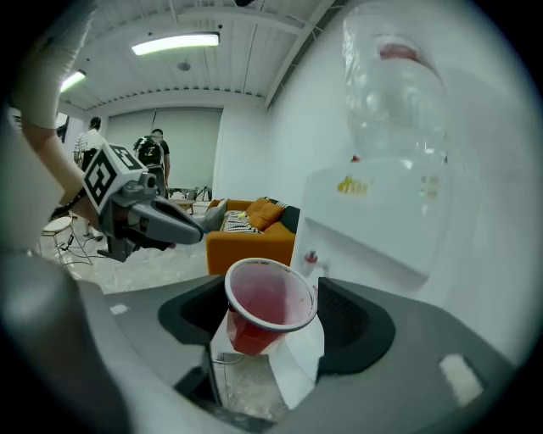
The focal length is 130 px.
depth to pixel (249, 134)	2.5 meters
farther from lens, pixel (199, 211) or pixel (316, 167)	Pixel (199, 211)
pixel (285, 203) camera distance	1.5 meters
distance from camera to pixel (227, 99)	2.2 meters
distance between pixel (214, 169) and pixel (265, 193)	1.3 meters
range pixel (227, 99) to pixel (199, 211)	2.6 meters
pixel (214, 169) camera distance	2.5 meters
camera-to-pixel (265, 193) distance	2.4 meters
